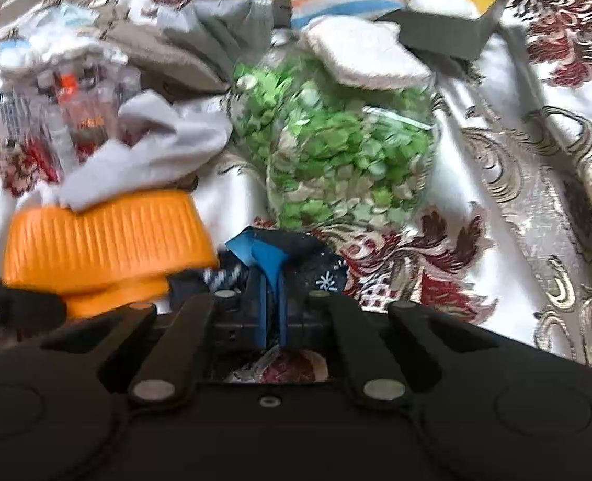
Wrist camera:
Question: Tell me the distance from the viewpoint to point (444, 199). No need to be exact.
Answer: 22 cm

Question: Tell me the distance from the viewpoint to point (29, 173). No need to be exact.
Answer: 25 cm

Question: Tell me the distance from the viewpoint to point (496, 91). No need to be exact.
Answer: 31 cm

Question: Tell me the distance from the viewpoint to point (243, 198). No need to be exact.
Answer: 25 cm

Question: Tell me the distance from the viewpoint to point (351, 94). No need to be exact.
Answer: 21 cm

